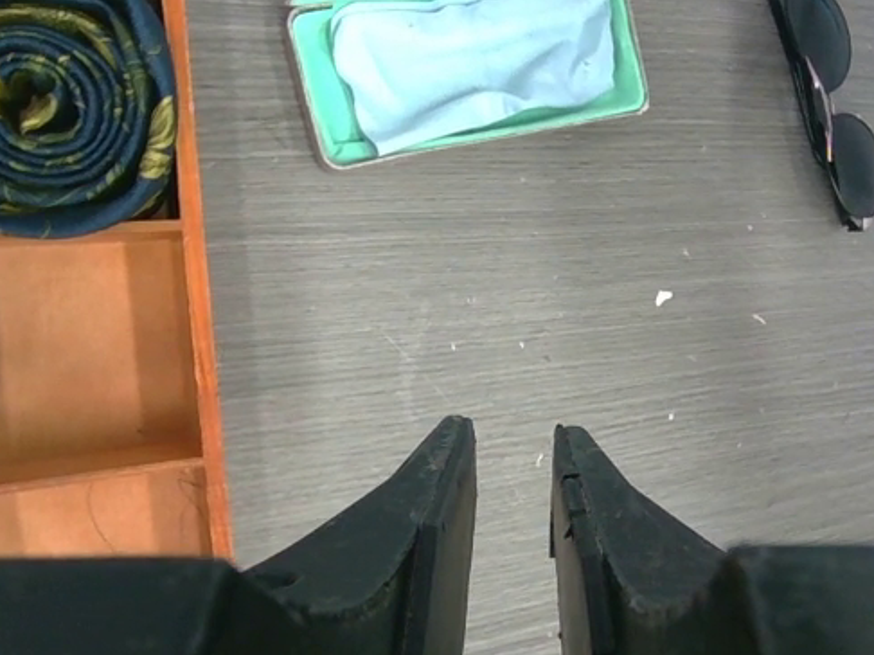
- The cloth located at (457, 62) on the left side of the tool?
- Yes.
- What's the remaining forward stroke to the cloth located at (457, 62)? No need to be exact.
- 24 centimetres from the fingertips.
